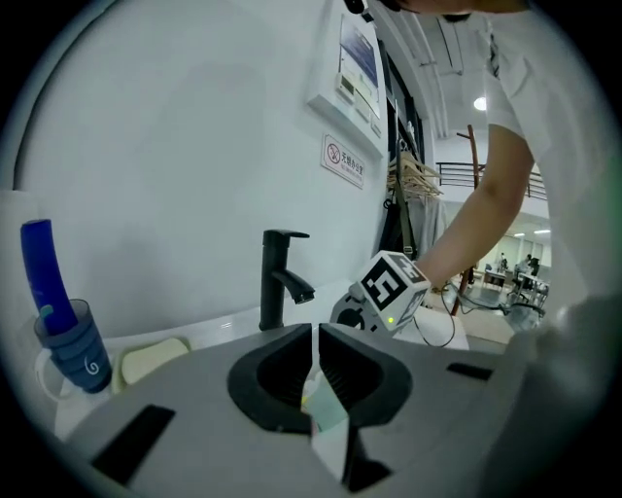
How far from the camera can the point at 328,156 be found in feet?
1.31

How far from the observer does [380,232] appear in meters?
0.68

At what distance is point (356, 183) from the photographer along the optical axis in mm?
526

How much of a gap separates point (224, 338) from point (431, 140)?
17.601 feet

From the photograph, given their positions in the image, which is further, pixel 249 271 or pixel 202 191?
pixel 249 271

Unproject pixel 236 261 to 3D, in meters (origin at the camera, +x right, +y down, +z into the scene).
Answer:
(-0.153, 0.023, 0.275)

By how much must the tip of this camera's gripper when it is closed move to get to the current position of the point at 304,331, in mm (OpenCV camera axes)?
(-13, 3, -16)

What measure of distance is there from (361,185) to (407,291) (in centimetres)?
52.0

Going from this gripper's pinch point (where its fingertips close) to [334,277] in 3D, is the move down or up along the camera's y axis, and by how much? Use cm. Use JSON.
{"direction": "down", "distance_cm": 4.7}

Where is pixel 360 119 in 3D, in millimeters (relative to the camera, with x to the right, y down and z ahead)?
(172, -470, 406)

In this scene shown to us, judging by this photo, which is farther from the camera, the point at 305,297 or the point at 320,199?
the point at 320,199

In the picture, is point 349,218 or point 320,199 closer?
point 320,199

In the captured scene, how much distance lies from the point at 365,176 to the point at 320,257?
0.41 metres

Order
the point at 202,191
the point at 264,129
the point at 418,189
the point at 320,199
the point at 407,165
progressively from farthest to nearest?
the point at 418,189
the point at 407,165
the point at 320,199
the point at 264,129
the point at 202,191

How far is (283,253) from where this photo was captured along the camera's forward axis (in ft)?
0.71

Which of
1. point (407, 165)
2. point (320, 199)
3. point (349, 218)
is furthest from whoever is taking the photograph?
point (407, 165)

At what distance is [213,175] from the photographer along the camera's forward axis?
214 mm

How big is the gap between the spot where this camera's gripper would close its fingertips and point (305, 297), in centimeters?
5.2

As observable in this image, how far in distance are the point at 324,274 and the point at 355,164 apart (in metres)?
0.43

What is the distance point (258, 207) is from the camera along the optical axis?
0.29 m

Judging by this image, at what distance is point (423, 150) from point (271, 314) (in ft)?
15.65

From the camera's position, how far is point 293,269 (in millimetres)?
382

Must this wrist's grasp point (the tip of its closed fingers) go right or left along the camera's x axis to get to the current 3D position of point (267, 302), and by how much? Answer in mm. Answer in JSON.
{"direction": "left", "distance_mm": 81}

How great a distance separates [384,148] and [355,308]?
2.321ft

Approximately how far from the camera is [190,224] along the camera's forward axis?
20.5 cm

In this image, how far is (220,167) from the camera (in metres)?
0.22

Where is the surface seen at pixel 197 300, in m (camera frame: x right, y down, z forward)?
(-0.218, 0.095, 0.229)
